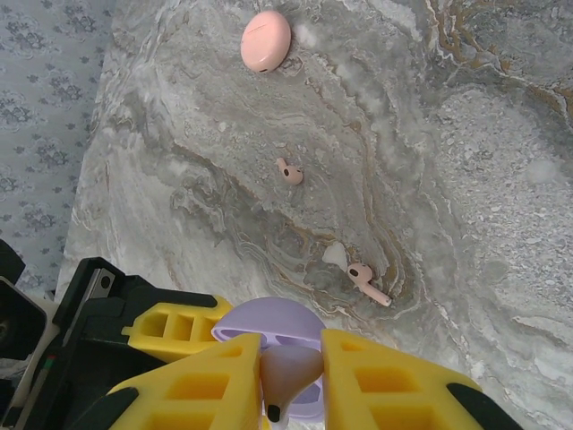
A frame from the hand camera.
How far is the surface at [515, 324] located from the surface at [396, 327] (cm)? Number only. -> 6.3
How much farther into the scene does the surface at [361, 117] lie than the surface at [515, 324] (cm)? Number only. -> 6.9
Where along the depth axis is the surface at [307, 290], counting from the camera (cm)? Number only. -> 25.7
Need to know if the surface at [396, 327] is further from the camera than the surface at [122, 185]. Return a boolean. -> False
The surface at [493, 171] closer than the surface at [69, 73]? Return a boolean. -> True
